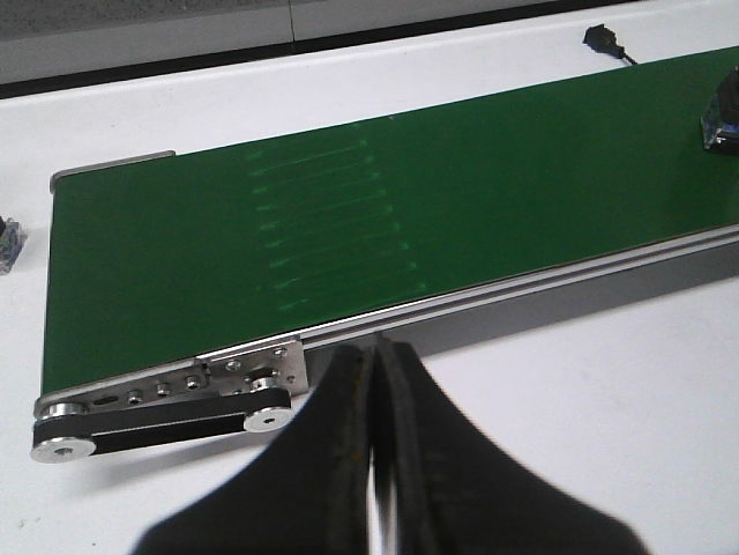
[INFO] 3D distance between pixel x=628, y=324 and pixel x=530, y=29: 34.0 centimetres
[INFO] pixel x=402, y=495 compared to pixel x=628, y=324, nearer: pixel x=402, y=495
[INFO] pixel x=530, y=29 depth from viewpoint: 57.9 centimetres
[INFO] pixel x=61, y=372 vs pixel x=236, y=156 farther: pixel x=236, y=156
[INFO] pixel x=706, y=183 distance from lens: 35.5 centimetres
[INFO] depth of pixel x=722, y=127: 35.6 centimetres
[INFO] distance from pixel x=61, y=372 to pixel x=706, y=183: 38.4 centimetres
